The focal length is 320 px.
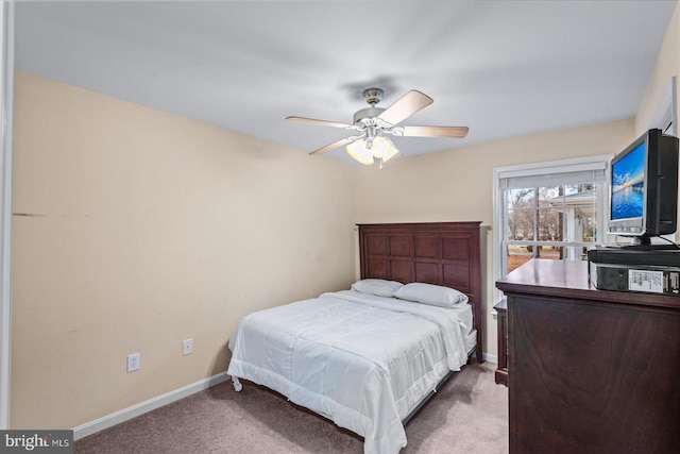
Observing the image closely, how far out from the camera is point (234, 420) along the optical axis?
7.75 ft

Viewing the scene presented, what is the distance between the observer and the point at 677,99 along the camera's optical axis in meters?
1.33

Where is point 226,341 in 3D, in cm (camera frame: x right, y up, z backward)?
(-106, -108, -301)

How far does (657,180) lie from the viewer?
848mm

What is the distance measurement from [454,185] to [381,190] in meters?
0.98

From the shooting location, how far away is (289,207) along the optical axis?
3645 mm

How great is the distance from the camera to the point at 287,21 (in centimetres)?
151

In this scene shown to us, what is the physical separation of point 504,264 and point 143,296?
3.41 m

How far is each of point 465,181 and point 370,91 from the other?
1.97m

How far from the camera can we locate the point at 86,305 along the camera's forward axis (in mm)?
2191

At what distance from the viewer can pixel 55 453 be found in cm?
155

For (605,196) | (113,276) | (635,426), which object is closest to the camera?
(635,426)

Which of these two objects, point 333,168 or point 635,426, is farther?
point 333,168

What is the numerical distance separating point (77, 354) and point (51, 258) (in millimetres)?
663

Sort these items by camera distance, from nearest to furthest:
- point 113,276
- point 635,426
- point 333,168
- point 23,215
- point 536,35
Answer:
point 635,426, point 536,35, point 23,215, point 113,276, point 333,168

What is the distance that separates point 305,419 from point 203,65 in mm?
2490

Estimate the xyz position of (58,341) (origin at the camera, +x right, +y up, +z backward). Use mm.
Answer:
(-1819, -743, -2072)

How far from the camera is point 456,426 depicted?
2.27 metres

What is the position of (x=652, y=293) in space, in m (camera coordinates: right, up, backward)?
(0.73, -0.16, -0.74)

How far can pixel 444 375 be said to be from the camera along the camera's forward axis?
262cm

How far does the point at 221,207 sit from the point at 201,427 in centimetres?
176

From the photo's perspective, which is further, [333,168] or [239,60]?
[333,168]

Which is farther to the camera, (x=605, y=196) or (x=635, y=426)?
(x=605, y=196)
